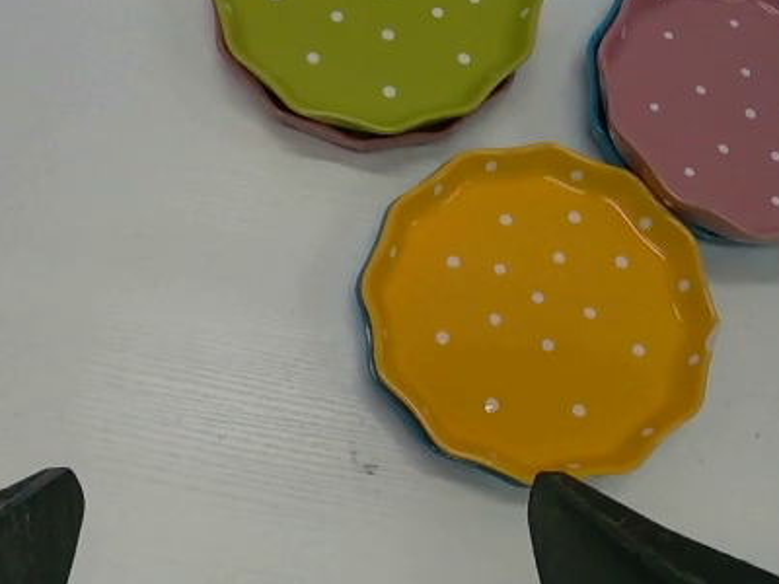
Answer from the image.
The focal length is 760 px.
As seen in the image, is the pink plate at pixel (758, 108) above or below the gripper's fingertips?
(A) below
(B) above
(B) above
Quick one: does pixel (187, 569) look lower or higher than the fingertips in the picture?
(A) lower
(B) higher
(A) lower
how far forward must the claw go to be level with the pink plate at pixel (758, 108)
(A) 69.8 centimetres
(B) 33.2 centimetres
(B) 33.2 centimetres
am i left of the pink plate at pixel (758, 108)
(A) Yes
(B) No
(A) Yes
